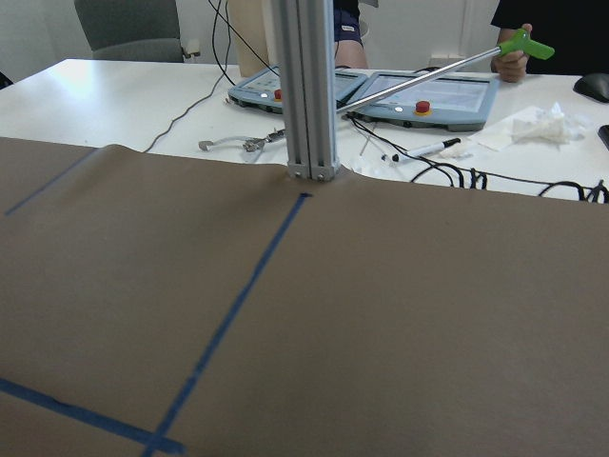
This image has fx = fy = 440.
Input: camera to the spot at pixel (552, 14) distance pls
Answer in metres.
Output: 1.206 metres from the camera.
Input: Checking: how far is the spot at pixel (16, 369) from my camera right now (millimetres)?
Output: Roughly 406 millimetres.
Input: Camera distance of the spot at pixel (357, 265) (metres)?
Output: Around 0.475 metres.
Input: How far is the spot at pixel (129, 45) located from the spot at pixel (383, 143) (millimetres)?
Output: About 1642 millimetres, straight-line.
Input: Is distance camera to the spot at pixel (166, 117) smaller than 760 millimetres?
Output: no
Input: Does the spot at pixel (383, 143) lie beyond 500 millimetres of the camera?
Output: yes
